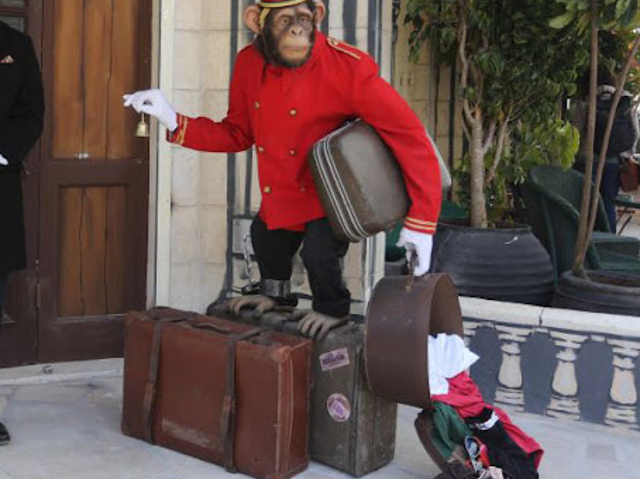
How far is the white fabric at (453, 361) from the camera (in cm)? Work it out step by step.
Opposite edges: (445, 333), (445, 395)
Physical size ≈ 20.2 cm
Apparent size = 395 - 333 = 62 px
Focal length ≈ 900 px
Distance = focal length · physical size / apparent size = 900 · 20.2 / 62 = 293.2 cm
